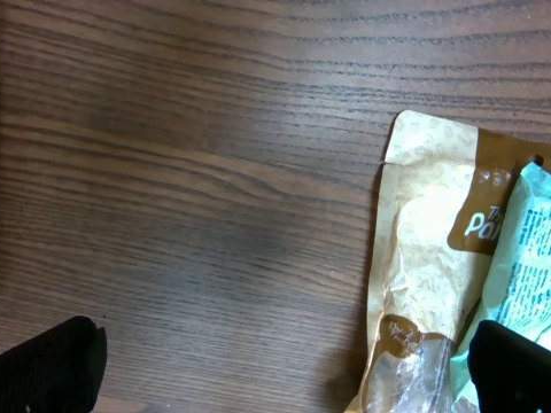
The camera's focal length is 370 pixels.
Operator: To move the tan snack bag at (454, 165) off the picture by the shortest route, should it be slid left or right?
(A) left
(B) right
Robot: (B) right
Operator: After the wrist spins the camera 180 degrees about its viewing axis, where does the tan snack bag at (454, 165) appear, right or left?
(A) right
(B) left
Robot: (B) left
